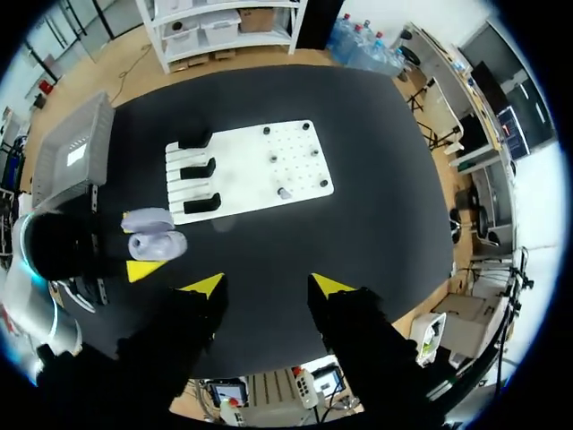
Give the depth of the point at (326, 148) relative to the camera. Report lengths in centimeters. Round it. 35 centimeters or so.
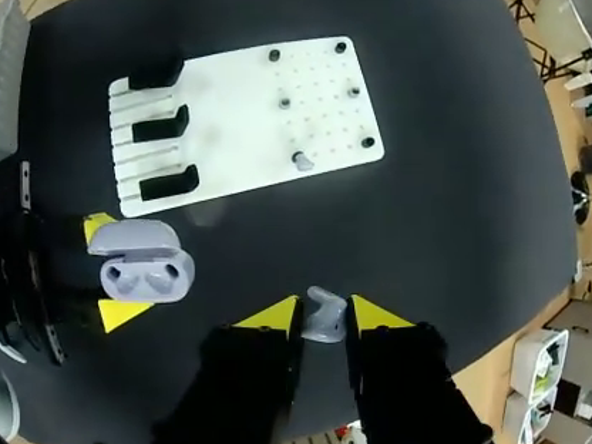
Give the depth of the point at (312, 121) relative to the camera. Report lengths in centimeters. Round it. 31 centimeters or so.
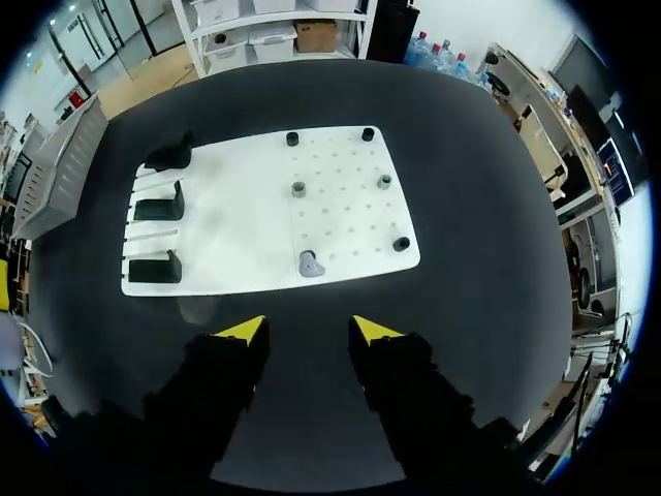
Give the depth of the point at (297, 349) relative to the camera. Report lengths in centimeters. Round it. 16 centimeters or so.
